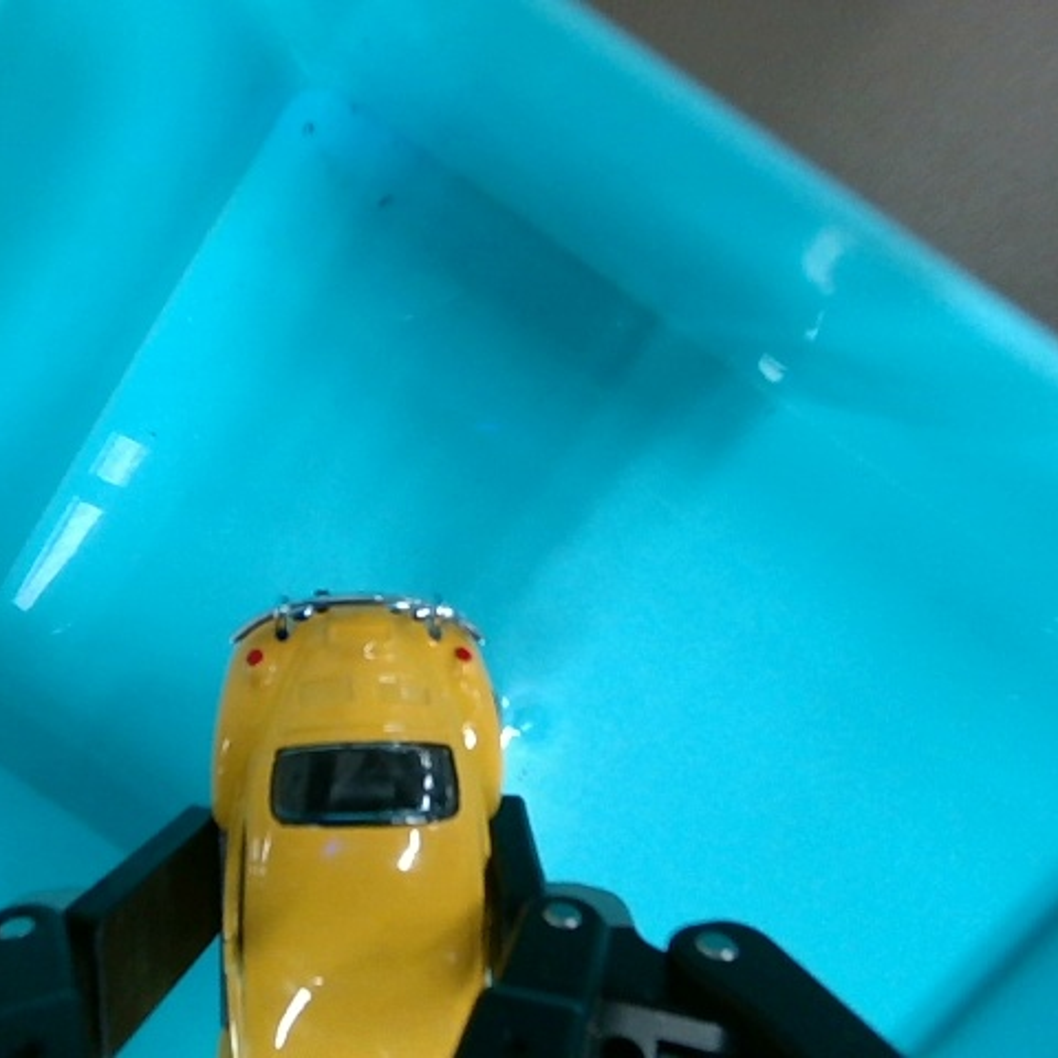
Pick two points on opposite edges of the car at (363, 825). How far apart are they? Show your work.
True size: about 4.3 cm
Edge pixels: (219, 825), (488, 825)
Size in pixels = 488 - 219 = 269 px
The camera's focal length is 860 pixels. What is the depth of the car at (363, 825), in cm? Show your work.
Distance from the camera = focal length * true size / size in pixels = 860 * 4.3 / 269 = 13.7 cm
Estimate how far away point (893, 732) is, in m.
0.224
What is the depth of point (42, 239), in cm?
16.8
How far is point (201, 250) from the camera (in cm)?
22.5
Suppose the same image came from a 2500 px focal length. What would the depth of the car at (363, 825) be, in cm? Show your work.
Distance from the camera = focal length * true size / size in pixels = 2500 * 4.3 / 269 = 40.0 cm
